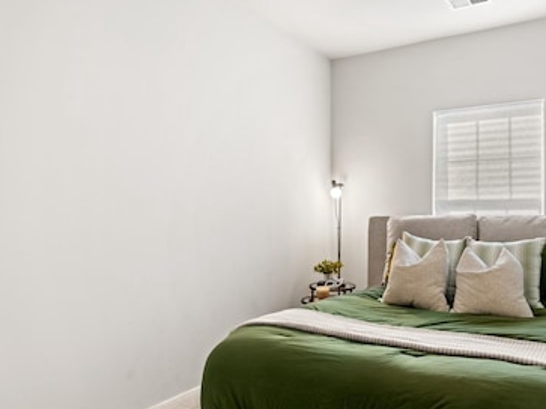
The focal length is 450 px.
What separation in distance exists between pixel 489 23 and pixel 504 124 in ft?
2.53

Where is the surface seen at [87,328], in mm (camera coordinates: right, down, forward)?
(-920, 639, 2430)

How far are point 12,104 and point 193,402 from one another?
4.98 feet

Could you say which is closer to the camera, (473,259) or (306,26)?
(473,259)

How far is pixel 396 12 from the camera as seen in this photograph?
329cm

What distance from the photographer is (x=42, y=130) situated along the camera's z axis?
230cm

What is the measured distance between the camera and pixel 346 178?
419 centimetres

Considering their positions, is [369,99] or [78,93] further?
[369,99]

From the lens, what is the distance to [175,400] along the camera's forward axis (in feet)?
6.60

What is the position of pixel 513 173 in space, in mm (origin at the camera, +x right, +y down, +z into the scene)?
(1885, -246, 3287)

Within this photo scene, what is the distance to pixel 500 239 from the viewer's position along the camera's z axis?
284 centimetres

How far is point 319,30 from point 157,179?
1.90 meters

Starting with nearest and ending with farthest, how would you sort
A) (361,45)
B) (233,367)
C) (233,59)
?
1. (233,367)
2. (233,59)
3. (361,45)

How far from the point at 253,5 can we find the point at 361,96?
4.25ft

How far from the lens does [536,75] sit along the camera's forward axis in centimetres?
319

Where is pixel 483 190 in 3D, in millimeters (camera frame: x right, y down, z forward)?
(1707, -119, 3429)

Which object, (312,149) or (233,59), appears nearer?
(233,59)

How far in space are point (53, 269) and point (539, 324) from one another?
2.30 m

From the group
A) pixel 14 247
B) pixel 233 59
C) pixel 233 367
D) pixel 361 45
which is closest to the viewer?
pixel 233 367

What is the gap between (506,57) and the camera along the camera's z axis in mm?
3338

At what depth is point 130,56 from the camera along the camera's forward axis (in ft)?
8.76

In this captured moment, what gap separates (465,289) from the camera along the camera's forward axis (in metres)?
2.26

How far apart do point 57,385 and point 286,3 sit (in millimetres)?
2756
